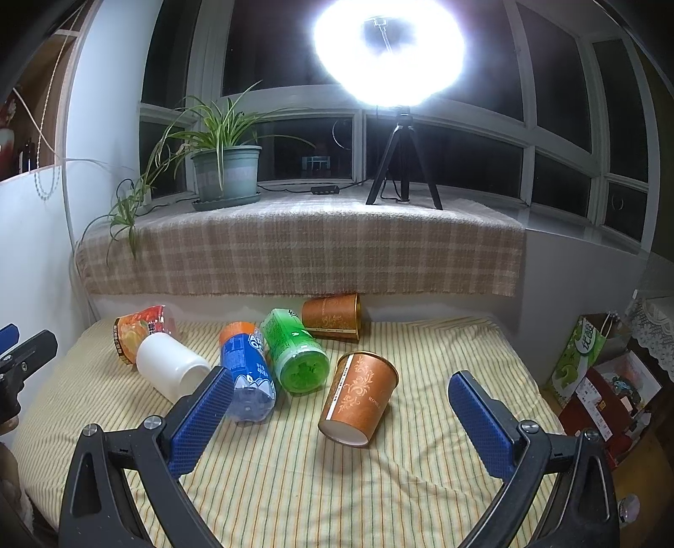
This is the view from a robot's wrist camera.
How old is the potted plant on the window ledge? I can't tell the plant's age from a photo.
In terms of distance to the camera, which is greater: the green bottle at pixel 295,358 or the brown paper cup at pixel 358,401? the green bottle
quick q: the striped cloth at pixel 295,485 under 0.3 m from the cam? yes
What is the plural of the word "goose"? The plural of "goose" is "geese".
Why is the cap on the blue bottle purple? It's actually orange, not purple.
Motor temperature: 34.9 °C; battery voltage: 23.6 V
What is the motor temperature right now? 34.9 °C
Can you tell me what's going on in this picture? Two gripper jaws with blue pads reach toward bottles, paper cups and other containers lying on a striped cloth, with a plant and a bright light by the windows behind.
